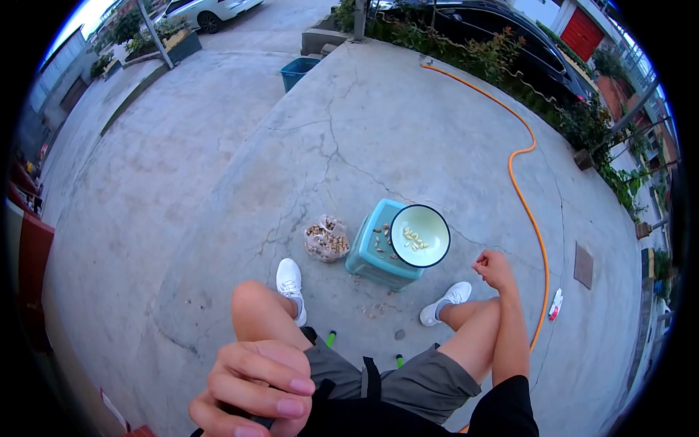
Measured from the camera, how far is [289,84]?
1572 millimetres

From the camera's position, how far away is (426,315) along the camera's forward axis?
86.1cm

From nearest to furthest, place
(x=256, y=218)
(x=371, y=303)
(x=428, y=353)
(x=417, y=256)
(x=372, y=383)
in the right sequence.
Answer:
(x=372, y=383) → (x=428, y=353) → (x=417, y=256) → (x=371, y=303) → (x=256, y=218)

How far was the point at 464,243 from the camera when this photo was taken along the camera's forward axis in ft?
3.329

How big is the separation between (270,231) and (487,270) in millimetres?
878

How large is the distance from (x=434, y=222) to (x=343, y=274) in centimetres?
45.2

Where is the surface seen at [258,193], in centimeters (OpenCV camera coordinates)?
(-44.5, -13.0, 106.5)

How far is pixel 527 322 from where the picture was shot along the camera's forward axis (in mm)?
840

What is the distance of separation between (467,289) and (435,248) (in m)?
0.436

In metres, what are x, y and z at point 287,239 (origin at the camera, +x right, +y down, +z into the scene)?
(-0.267, 0.092, 0.992)

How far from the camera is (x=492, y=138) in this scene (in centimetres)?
127.1

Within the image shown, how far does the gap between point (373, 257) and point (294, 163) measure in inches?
26.75

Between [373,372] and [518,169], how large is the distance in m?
1.459

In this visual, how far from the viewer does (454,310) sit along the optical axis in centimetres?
63.5

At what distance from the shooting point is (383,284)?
92.7 cm

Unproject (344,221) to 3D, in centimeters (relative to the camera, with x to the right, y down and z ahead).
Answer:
(-0.8, 1.0, 100.1)

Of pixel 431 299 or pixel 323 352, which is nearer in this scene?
pixel 323 352

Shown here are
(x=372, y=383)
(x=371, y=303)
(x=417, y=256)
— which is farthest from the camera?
(x=371, y=303)

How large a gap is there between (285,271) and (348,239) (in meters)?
0.299

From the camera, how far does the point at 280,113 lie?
4.137 ft

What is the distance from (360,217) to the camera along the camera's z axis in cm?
100.9

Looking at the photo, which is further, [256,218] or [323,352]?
[256,218]

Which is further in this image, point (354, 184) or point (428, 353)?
point (354, 184)
